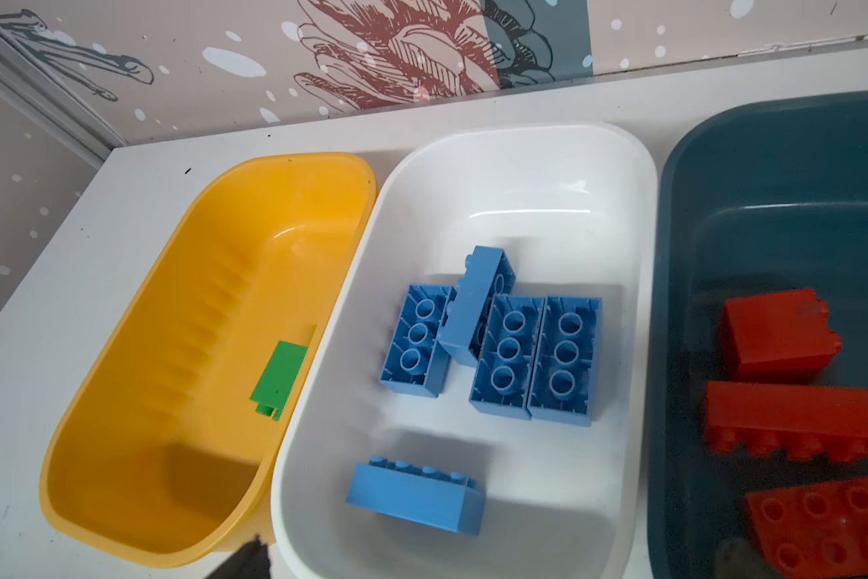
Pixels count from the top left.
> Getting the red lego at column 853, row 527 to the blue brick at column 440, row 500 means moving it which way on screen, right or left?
left
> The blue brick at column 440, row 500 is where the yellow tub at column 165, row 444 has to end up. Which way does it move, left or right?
right
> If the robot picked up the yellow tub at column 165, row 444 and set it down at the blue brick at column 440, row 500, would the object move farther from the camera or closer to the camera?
closer
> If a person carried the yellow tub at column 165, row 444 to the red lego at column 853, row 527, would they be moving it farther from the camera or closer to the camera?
closer
